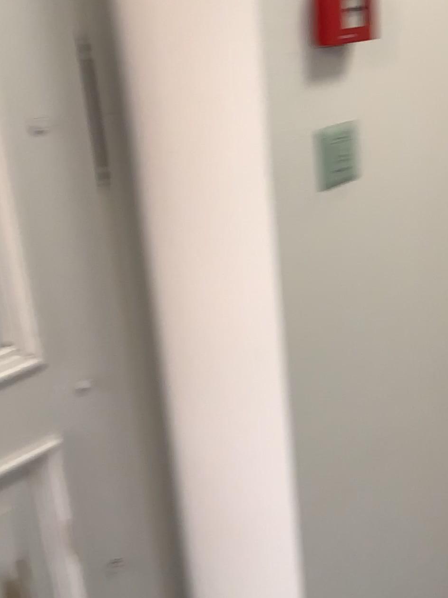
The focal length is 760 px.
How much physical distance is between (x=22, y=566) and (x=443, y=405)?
0.81 metres

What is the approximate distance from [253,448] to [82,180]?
526 millimetres

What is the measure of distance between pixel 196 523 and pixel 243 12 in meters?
0.95

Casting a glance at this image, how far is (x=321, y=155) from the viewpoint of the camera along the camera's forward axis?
1065mm

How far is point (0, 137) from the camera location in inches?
41.0

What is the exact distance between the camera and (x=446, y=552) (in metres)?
1.58

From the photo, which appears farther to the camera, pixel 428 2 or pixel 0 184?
pixel 428 2

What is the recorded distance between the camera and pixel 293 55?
3.24ft

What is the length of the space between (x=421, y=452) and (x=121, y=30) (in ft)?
3.01

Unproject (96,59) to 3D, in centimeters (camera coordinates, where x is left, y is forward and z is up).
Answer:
(18, 110, 35)

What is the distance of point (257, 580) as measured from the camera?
1406 millimetres

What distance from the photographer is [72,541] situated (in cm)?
125

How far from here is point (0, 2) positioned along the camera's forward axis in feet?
3.28

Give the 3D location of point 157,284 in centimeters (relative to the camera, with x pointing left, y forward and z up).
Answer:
(11, 124, 2)

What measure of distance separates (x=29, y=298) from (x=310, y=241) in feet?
1.36

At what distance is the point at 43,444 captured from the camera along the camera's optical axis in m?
1.16

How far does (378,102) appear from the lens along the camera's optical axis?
1.13 metres

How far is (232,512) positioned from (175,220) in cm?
55

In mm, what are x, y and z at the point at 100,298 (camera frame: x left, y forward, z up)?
(193, 1191, 1)
